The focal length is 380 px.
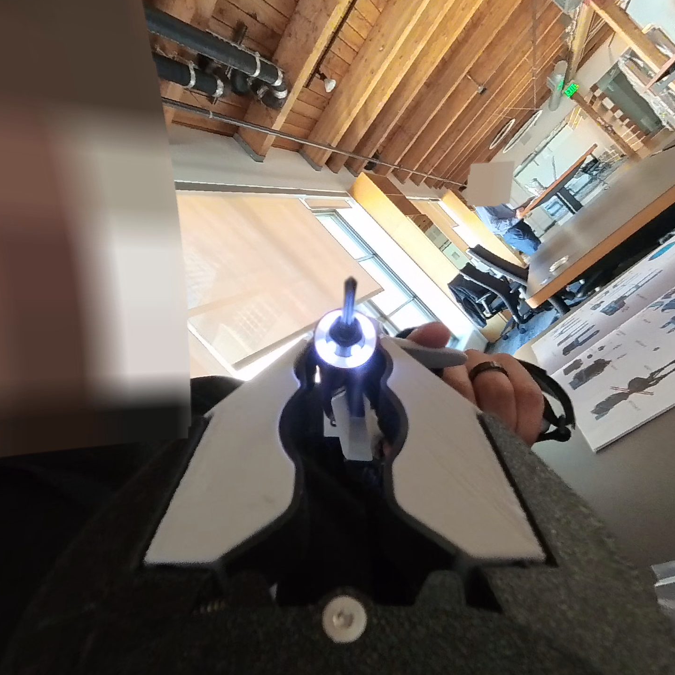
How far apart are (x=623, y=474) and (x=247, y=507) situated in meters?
0.29

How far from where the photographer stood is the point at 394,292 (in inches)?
196.76

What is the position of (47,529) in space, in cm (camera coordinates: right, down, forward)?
(-18.4, 12.4, 23.5)

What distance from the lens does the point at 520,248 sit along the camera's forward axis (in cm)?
370.7

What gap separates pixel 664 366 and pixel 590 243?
87.2 cm

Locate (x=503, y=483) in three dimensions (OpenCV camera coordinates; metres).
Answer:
(0.034, 0.030, 0.072)

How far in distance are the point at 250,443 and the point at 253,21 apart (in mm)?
3996

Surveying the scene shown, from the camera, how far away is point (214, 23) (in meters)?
3.00

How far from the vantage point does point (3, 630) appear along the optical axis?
189mm

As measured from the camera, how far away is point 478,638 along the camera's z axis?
0.147ft

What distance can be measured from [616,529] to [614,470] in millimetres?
58

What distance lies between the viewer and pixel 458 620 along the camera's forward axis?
0.153 ft

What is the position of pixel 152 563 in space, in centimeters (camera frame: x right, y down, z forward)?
(-3.0, 3.8, 6.0)

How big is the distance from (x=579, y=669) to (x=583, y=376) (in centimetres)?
44.3

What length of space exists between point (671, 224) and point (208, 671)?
48.17 inches

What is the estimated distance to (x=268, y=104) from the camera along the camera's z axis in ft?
11.40

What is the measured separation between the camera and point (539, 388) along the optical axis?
21.9 centimetres

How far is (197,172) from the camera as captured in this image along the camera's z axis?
309.5cm
